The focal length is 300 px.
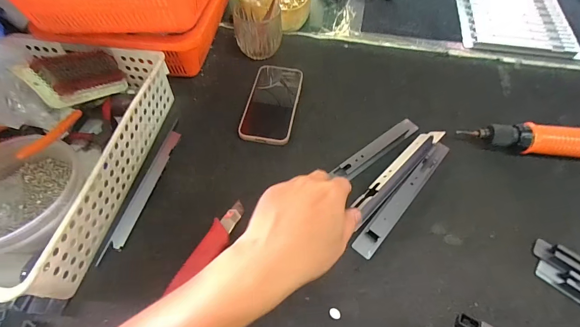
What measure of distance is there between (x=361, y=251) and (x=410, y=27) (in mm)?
485

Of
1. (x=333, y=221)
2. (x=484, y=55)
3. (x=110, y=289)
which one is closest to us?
(x=333, y=221)

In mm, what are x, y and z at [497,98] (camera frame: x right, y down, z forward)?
(352, -110, 510)

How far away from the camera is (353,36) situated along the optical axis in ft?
1.94

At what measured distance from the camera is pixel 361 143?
0.49 metres

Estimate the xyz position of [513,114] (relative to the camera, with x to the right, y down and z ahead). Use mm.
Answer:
(365, -80, 491)

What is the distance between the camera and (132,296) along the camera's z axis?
1.129ft

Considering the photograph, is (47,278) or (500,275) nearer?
(47,278)

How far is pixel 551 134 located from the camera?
0.42 metres

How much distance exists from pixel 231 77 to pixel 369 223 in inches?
13.40

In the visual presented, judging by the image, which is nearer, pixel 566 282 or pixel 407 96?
pixel 566 282

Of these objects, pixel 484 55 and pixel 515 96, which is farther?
pixel 484 55

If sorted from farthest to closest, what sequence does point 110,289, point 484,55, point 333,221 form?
point 484,55 > point 110,289 > point 333,221

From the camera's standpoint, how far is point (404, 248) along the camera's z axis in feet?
1.22

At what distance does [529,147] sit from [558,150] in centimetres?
3.9

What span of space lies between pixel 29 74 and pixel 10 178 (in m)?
0.13

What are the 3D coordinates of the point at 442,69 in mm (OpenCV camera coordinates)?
(279, -172, 549)

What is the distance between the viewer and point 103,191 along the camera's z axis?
353mm

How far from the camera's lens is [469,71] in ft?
1.77

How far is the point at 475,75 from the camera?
1.756 ft

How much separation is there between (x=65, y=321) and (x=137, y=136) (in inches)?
8.88

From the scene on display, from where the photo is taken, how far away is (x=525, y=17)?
0.60m

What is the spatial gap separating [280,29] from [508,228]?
1.504ft
